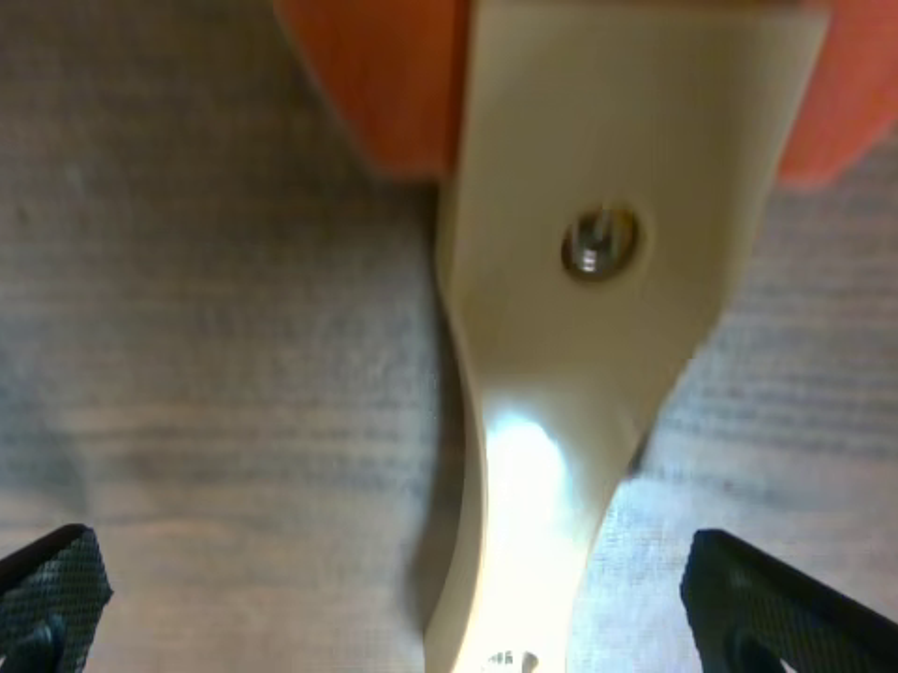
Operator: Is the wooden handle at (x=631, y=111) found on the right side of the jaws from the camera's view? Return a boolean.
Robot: True
